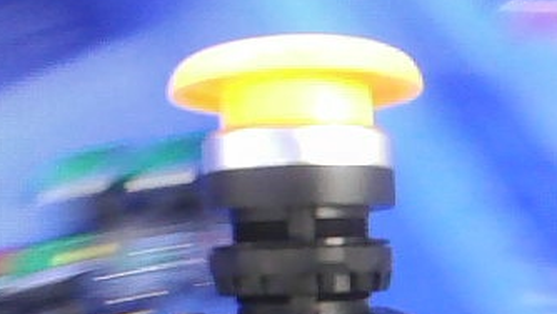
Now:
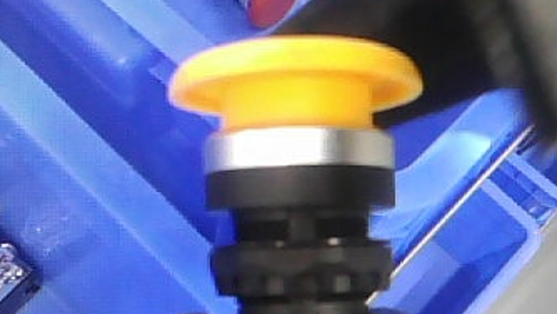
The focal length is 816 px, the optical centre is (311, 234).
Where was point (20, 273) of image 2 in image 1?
hidden
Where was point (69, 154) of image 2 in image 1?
hidden
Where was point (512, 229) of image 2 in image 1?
out of view
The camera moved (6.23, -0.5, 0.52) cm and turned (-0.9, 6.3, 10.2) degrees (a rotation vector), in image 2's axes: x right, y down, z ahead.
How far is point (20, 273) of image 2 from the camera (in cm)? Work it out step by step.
Match in image 1: hidden, so can't triangulate
Estimated depth ≈ 36.6 cm
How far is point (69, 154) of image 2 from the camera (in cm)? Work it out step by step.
Match in image 1: hidden, so can't triangulate
Estimated depth ≈ 24.8 cm
